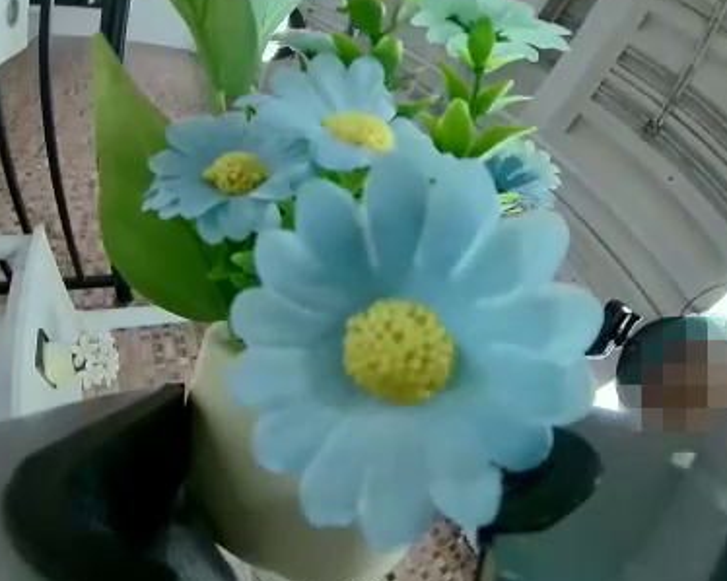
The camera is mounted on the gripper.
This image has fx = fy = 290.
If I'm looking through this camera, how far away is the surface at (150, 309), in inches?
Approximately 47.7in.

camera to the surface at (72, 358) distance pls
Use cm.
It's roughly 52.6cm from the lens.

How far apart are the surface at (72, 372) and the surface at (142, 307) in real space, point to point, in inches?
They're about 30.2in apart.

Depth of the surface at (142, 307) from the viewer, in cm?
It's roughly 119.0cm from the lens.

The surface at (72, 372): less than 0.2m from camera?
nope

